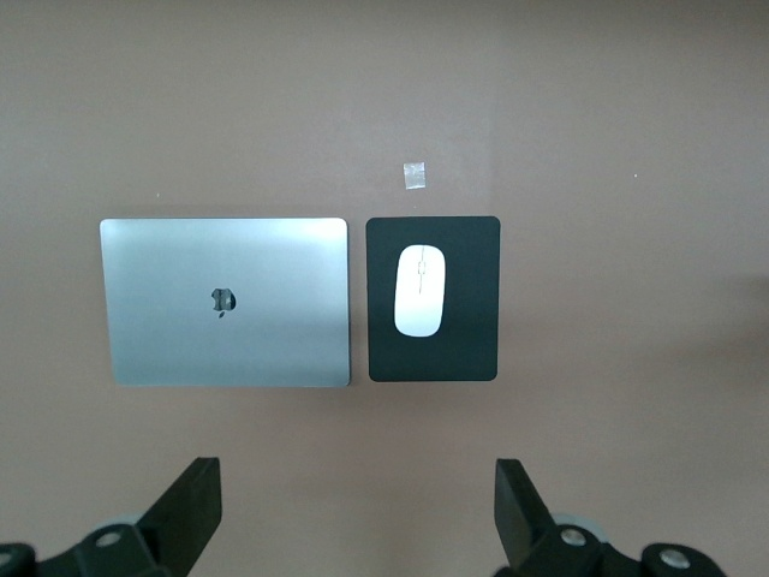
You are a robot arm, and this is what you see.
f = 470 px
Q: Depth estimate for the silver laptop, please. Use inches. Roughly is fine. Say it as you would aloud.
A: Twenty-three inches.
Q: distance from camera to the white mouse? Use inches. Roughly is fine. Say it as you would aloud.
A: Twenty-three inches.
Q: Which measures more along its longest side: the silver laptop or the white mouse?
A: The silver laptop.
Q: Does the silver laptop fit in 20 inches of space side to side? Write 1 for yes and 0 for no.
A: 1
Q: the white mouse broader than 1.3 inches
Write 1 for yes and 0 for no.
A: 1
